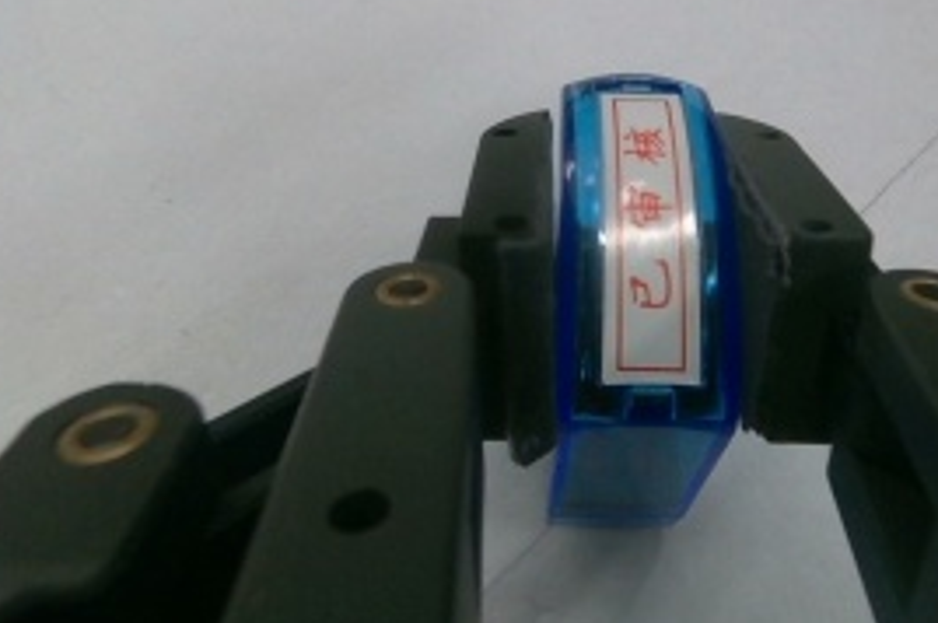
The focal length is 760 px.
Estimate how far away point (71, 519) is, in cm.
5.3
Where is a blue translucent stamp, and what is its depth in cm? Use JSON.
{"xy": [645, 257], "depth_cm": 9.7}
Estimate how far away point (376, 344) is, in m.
0.071
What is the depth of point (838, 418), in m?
0.088
